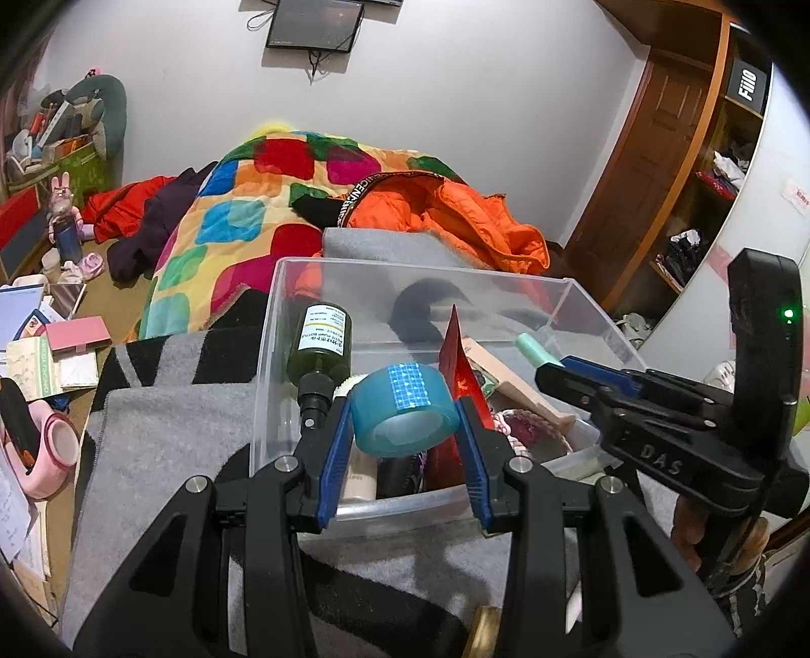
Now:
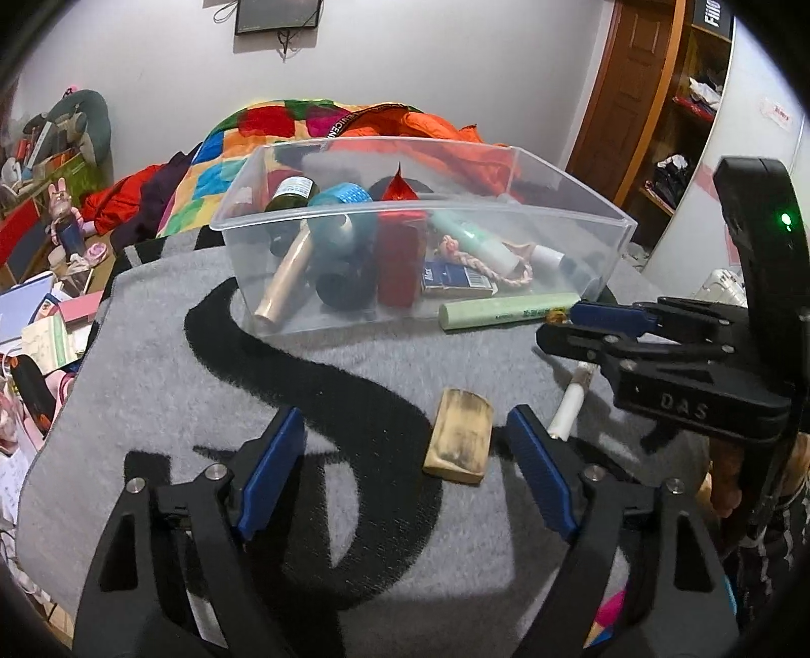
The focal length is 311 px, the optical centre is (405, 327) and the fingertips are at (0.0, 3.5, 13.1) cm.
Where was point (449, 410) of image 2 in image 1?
[485, 625]
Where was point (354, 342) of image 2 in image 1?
[398, 555]
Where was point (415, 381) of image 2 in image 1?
[455, 591]
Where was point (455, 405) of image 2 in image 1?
[490, 620]
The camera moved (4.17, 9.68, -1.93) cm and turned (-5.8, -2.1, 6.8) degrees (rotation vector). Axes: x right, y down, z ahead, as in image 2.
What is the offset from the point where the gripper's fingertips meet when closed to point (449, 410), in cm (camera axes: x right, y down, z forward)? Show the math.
Match in image 1: (485, 625)
Lens distortion: too large to triangulate
Depth ≈ 12.6 cm
Right of the camera ≈ 1.9 cm
Down from the camera ≈ 3.5 cm
Offset = (right, down, depth) − fingertips = (1.9, 3.5, 12.6) − (0.0, 3.5, 13.1) = (1.9, 0.0, -0.5) cm
Between the fingers? yes
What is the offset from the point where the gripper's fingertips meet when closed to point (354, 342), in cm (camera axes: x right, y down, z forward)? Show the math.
Match in image 1: (398, 555)
Lens distortion: too large to triangulate
Depth ≈ 16.1 cm
Right of the camera = (x − centre x) × depth ÷ focal length = (354 − 405) × 16.1 ÷ 311 = -2.6 cm
Down from the camera = (y − centre y) × depth ÷ focal length = (342 − 327) × 16.1 ÷ 311 = 0.8 cm
Offset = (right, down, depth) − fingertips = (-2.6, 0.8, 16.1) − (0.0, 3.5, 13.1) = (-2.6, -2.7, 3.0) cm
Between the fingers? no
